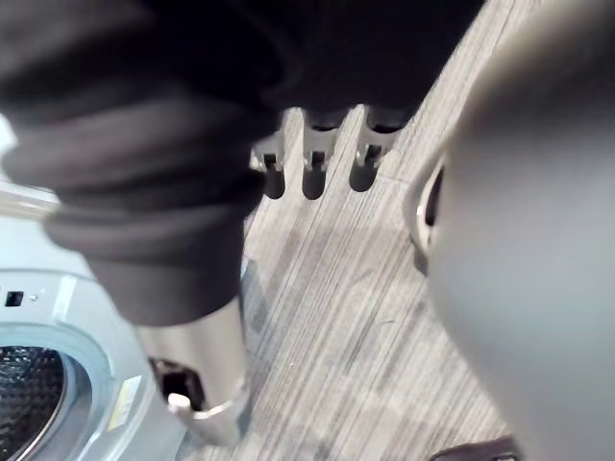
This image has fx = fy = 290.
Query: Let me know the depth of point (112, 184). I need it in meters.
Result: About 0.045 m
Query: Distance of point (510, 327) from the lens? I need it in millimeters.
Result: About 73 mm
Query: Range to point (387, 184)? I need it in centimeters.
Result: About 60.5 cm
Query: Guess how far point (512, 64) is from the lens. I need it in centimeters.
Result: About 10.8 cm
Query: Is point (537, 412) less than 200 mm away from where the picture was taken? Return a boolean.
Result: True
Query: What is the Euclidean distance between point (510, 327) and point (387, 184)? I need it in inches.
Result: About 22.2 in
